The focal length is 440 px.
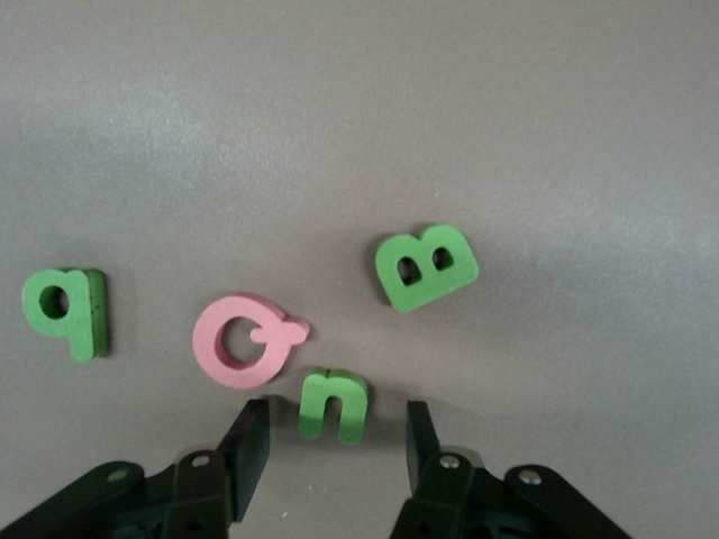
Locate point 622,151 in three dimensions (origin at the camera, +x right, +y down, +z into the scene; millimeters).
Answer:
(88, -42, 147)

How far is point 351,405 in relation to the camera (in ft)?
0.496

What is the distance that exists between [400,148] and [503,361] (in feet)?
0.274

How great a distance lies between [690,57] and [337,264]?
0.445 feet

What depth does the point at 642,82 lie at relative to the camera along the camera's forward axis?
14.4cm

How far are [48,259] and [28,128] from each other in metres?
0.045

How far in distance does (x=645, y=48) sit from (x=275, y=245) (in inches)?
5.50

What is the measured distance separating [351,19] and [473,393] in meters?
0.136

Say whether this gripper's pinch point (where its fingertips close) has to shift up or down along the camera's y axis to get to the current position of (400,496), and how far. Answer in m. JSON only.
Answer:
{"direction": "down", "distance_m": 0.022}

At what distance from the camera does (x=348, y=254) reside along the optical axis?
0.152 metres

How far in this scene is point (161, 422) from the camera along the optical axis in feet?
0.527

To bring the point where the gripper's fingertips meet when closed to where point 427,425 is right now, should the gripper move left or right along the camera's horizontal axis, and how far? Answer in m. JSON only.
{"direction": "right", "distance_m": 0.031}

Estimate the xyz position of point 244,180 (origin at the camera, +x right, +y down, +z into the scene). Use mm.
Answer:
(-41, -32, 149)

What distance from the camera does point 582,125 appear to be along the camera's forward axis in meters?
0.146

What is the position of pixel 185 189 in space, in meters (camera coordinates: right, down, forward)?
(-0.061, -0.029, 0.150)

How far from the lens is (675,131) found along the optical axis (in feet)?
0.478

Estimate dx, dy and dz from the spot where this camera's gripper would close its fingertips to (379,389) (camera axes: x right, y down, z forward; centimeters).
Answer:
(1.6, -2.1, -0.6)

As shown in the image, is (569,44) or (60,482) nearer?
(569,44)

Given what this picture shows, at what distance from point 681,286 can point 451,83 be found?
0.108 meters

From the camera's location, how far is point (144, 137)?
0.485 ft

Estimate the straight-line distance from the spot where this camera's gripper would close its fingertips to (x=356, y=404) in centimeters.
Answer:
2.3

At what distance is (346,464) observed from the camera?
0.531 feet

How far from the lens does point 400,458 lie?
0.530 ft
